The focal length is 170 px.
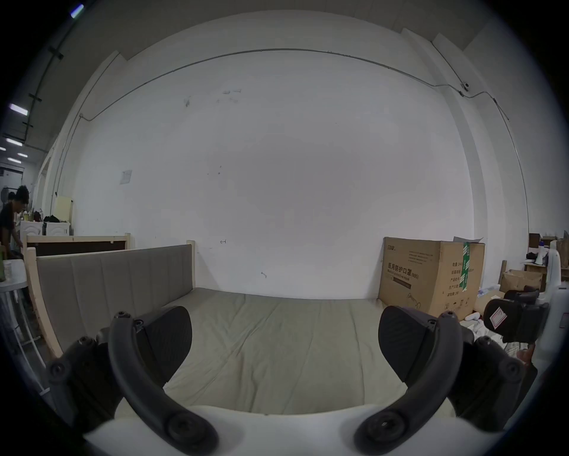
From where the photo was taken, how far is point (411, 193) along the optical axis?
1.20m

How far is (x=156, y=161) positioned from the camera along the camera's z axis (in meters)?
1.30

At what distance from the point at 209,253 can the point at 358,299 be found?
4.066 feet

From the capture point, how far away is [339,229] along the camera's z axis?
122.4cm

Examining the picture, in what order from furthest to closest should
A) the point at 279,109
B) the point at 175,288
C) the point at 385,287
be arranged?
the point at 279,109 > the point at 385,287 > the point at 175,288

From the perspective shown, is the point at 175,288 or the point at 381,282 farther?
the point at 381,282

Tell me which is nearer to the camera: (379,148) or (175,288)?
(175,288)

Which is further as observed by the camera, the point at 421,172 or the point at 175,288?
the point at 421,172

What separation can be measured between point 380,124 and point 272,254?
5.019 ft

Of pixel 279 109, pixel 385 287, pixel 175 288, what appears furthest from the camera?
pixel 279 109

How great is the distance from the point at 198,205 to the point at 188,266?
498mm

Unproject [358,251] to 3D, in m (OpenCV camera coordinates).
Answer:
(0.565, 0.178, 1.214)

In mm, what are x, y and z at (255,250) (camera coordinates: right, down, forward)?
(-223, 160, 1244)

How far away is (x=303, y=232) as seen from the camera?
1.23 m

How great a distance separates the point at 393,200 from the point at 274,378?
1.43 meters

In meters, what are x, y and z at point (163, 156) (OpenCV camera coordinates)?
(-1.208, -0.721, 1.298)

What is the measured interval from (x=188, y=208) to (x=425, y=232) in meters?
2.10

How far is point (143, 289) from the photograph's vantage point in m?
0.66

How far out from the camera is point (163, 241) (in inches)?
50.16

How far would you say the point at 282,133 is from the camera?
1.26 m

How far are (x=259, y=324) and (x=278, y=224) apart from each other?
2.309 feet

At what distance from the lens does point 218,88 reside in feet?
4.25

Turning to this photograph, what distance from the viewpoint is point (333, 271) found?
3.996ft
